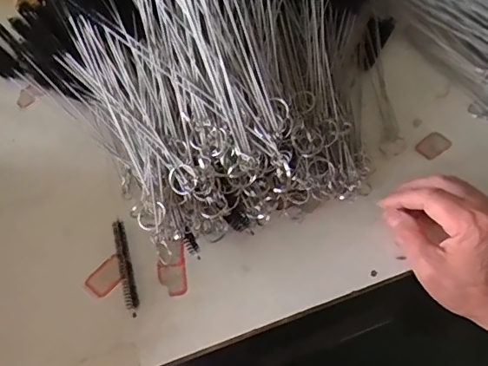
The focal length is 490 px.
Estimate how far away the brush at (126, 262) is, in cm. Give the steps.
Opposite edges: (116, 220), (135, 317)
True size parallel to the image plane: about 8.2 cm
Apparent size = sqrt((135 - 116)^2 + (317 - 220)^2) = 99 px
Distance from the camera = focal length * true size / apparent size = 490 * 8.2 / 99 = 40.6 cm
